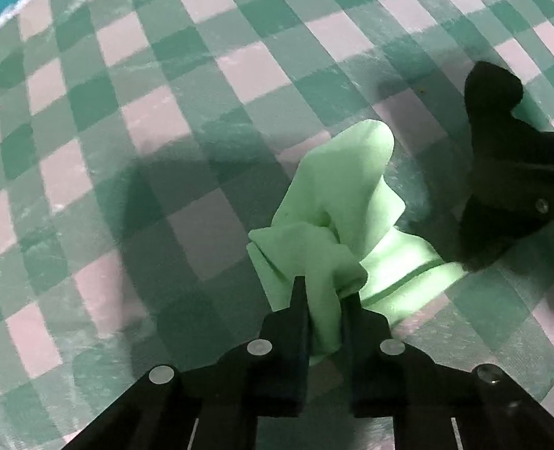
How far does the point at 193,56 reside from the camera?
0.523 ft

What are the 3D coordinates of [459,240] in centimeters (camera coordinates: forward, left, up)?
(13.7, -8.8, -0.9)

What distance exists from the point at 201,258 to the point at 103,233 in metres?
0.054

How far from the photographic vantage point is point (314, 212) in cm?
12.1

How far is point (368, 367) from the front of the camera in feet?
0.241

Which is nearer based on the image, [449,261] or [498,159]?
[498,159]

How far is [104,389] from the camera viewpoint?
0.410ft

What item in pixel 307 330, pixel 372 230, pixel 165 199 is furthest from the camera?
pixel 165 199

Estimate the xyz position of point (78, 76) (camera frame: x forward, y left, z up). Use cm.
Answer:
(15.4, 12.7, 8.7)

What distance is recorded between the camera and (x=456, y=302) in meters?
0.128

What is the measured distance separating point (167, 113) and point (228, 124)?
0.116ft

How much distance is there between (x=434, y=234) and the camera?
0.463 feet

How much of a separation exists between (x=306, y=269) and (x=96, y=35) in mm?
195

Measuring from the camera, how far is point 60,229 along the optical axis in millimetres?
141

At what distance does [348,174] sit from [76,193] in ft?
0.451

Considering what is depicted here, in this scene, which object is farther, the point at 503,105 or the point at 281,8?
the point at 281,8

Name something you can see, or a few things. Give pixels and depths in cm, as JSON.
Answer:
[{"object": "light green cloth", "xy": [334, 216], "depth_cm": 11.1}, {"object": "green-and-white checked cover", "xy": [219, 60], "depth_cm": 16.0}]

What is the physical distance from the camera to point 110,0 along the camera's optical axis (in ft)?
0.515
